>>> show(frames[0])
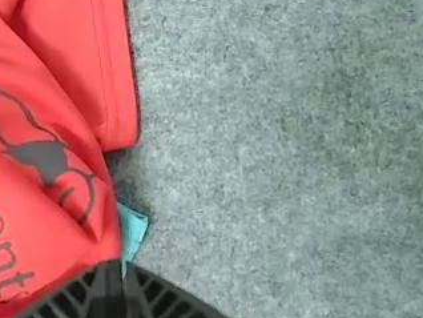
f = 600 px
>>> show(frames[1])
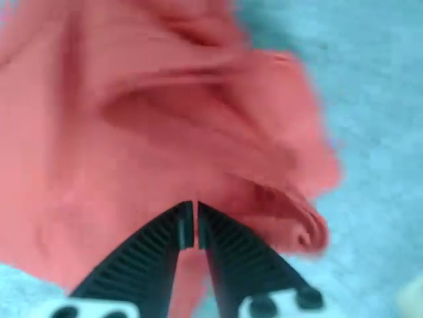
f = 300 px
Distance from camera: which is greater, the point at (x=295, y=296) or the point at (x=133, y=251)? The point at (x=133, y=251)
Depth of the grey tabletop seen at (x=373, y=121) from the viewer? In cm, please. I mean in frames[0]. 27.9 centimetres
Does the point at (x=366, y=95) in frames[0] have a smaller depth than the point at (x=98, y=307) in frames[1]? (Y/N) N
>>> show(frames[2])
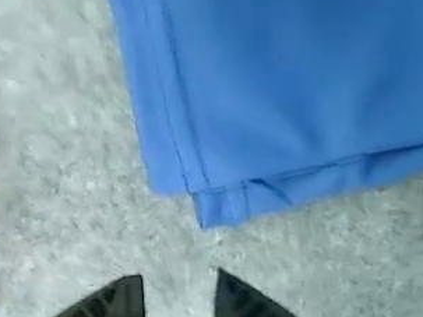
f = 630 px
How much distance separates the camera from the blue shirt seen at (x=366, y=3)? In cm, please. 19.3 centimetres
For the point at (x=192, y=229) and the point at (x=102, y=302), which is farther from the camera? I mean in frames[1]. The point at (x=192, y=229)
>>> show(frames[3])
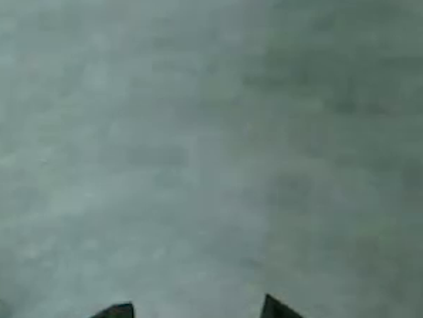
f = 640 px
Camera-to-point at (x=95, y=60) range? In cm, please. 24.5 centimetres
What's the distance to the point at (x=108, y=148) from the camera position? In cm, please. 24.7 centimetres
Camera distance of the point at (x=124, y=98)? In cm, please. 24.6 centimetres
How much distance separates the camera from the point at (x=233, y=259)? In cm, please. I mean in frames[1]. 9.4 centimetres
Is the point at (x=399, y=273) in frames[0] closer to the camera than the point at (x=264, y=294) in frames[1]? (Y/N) N
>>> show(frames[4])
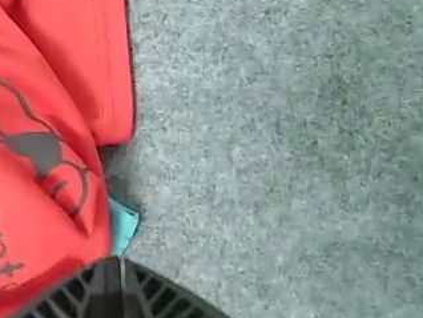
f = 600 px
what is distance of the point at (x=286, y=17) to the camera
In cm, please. 28.8 centimetres
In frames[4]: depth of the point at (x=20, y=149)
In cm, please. 23.8 centimetres
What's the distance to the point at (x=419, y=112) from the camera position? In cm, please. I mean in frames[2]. 20.1 centimetres
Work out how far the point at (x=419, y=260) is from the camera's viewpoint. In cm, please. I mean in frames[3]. 25.3 centimetres
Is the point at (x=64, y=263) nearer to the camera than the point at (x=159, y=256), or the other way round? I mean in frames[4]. The point at (x=64, y=263)
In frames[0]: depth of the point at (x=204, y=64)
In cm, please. 27.7 centimetres
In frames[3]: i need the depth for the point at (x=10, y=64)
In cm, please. 24.4 centimetres
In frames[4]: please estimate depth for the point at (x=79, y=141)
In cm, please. 25.8 centimetres
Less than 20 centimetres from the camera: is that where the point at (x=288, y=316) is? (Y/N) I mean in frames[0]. N
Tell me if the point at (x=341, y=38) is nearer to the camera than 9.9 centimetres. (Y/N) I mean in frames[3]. N
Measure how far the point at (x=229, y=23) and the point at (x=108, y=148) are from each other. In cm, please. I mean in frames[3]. 6.5 centimetres
